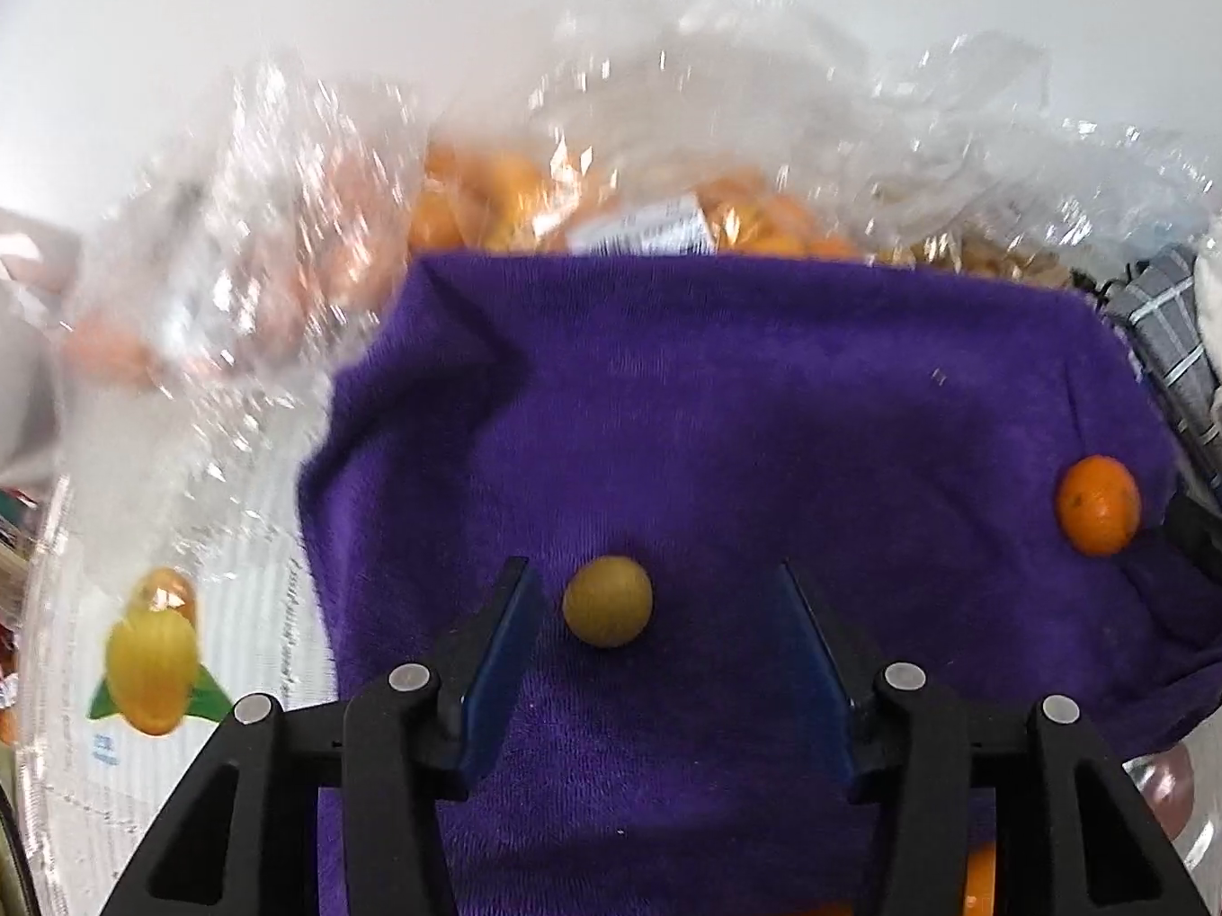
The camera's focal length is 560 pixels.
To crop away whatever lies beyond the small yellow-green fruit at <608, 599>, on the side opposite the small orange at <1097, 502>, which edge of the image would you trim, right or left?
Answer:
left
To move the small orange at <1097, 502> off the picture by the shortest route, should it be slid right or left?
Answer:
right
